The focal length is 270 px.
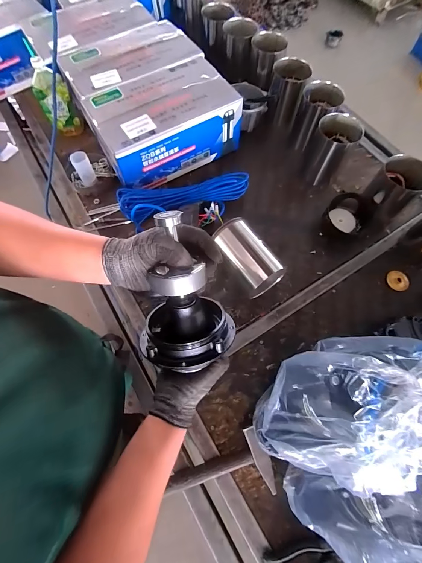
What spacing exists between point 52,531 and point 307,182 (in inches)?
37.29

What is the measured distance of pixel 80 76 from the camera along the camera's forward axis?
2.531 ft

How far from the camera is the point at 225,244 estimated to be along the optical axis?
64.5cm

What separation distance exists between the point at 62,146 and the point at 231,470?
1.05m

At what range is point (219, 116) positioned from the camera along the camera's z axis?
756 mm

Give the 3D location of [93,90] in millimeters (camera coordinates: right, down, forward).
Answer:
(-333, -542, 758)

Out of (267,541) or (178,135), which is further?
(178,135)

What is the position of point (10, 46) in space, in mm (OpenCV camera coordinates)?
(-673, -789, 896)

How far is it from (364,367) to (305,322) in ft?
1.25

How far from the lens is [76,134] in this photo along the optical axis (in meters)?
0.91

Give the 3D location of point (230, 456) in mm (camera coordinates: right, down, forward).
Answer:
(41, 372, 568)

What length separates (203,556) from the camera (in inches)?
46.91

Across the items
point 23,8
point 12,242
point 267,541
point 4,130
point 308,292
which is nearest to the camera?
point 12,242

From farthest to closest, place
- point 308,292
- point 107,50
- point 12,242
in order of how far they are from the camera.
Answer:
point 107,50 → point 308,292 → point 12,242

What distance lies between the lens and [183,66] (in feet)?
2.60

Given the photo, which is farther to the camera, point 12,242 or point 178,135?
point 178,135

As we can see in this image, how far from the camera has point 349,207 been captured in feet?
2.56

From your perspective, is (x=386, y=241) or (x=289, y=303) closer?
(x=289, y=303)

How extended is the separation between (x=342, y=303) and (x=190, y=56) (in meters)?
0.85

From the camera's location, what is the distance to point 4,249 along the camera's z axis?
0.33 meters

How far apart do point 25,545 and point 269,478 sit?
18.57 inches

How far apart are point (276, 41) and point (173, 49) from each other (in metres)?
0.35

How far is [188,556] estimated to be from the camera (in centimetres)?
119.8
